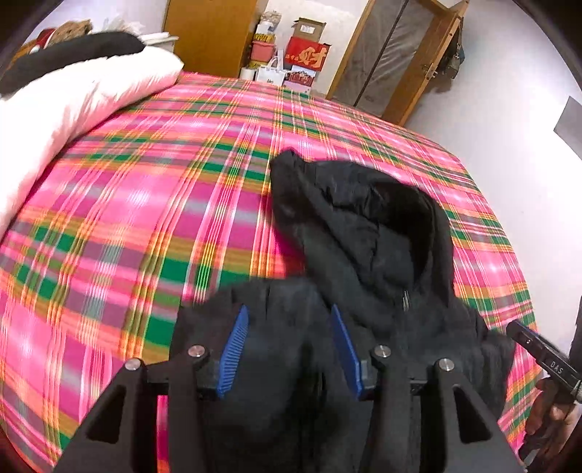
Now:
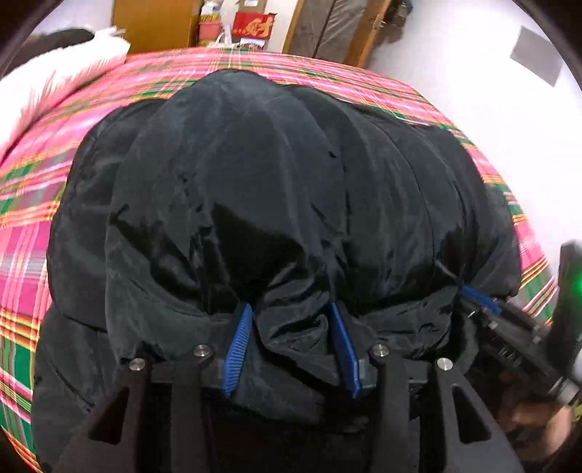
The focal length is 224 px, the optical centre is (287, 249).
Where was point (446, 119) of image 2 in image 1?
[488, 210]
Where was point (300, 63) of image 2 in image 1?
[361, 127]
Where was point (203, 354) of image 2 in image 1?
on the gripper
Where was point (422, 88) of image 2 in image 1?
[465, 150]
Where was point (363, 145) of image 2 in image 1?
hidden
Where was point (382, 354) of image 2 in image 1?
on the gripper
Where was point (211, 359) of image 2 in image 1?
on the gripper
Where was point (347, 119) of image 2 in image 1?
hidden
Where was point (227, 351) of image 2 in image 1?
on the gripper
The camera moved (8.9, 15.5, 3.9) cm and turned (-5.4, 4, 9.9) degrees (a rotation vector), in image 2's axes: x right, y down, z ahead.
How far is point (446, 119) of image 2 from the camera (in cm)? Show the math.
Same point in image 1: (488, 210)
Lens distortion: too large to triangulate
Depth by eye ≈ 57.2 cm
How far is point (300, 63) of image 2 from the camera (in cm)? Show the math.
Same point in image 1: (361, 127)
Lens distortion: too large to triangulate
Depth by eye ≈ 62.9 cm
